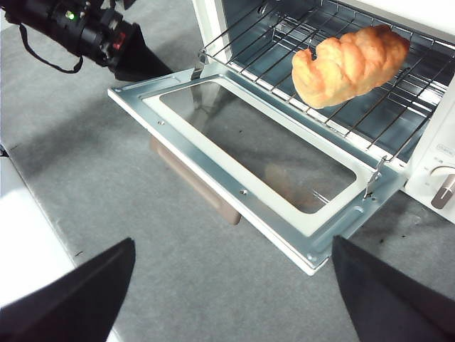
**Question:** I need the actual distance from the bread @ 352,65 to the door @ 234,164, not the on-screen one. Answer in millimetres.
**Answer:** 138 millimetres

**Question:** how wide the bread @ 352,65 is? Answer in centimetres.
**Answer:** 5.8 centimetres

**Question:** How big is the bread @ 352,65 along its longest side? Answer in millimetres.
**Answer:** 113 millimetres

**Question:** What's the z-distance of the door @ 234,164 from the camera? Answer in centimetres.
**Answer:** 28.9 centimetres

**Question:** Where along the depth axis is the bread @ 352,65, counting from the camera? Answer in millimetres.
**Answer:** 291 millimetres

